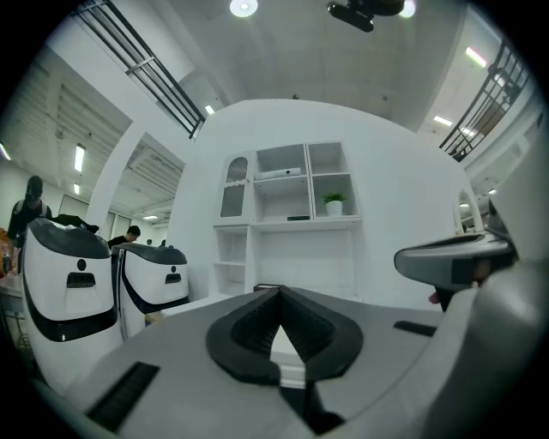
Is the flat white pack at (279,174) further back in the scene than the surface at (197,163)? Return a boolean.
false

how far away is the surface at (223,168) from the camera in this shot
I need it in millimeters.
About 1015 millimeters.

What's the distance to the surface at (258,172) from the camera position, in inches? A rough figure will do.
Looks like 40 inches.

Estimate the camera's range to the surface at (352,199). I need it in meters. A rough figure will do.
It's about 0.74 meters away.

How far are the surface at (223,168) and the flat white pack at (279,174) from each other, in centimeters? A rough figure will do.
That's roughly 51 centimeters.

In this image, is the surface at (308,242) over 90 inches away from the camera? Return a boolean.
false

